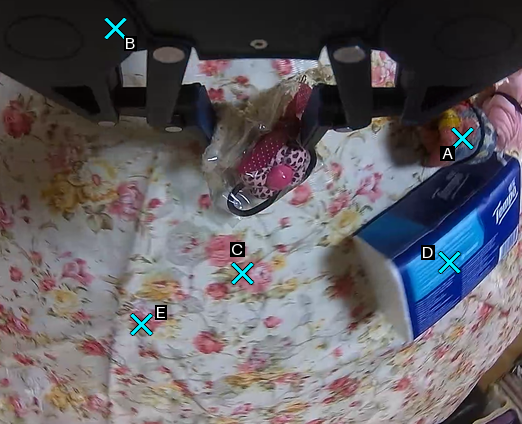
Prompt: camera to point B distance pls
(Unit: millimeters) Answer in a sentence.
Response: That's 46 millimetres.

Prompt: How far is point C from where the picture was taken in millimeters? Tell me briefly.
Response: Roughly 210 millimetres from the viewpoint.

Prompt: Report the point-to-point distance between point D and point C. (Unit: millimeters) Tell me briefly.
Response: Best guess: 148 millimetres.

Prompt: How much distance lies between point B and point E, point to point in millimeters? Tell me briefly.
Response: Close to 211 millimetres.

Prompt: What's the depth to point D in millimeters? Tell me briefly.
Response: About 187 millimetres.

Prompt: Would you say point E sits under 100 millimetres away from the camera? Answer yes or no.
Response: No.

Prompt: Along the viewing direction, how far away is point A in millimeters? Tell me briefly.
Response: Maybe 166 millimetres.

